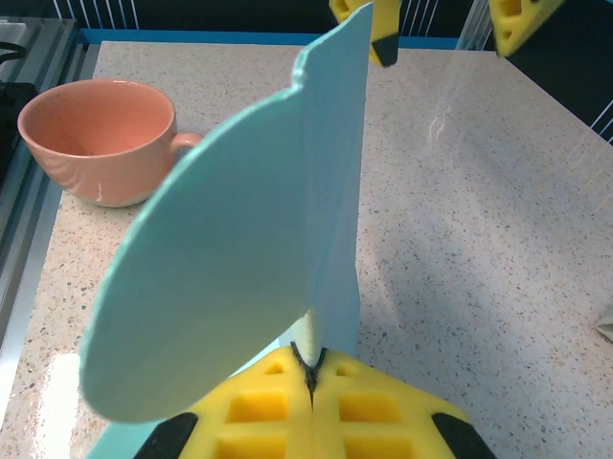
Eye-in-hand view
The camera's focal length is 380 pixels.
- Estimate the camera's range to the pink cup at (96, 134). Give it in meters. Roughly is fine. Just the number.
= 0.36
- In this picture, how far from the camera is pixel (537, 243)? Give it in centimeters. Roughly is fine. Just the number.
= 38
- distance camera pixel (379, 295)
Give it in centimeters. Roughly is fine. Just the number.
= 32
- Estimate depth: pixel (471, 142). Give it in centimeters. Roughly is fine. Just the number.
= 49
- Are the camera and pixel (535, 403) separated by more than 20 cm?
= yes
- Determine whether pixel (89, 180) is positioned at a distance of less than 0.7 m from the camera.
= yes
